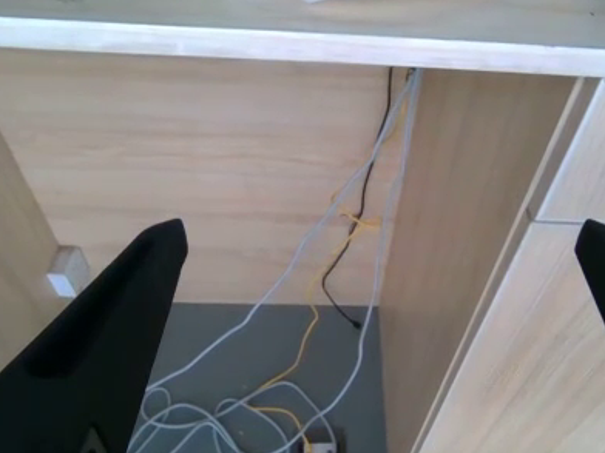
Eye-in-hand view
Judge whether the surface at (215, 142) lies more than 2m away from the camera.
No.
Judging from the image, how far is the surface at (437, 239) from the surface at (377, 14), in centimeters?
44.4
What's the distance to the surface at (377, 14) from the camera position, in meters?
0.313
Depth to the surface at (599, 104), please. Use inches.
12.3
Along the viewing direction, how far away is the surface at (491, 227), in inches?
19.0
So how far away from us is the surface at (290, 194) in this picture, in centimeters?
108.2
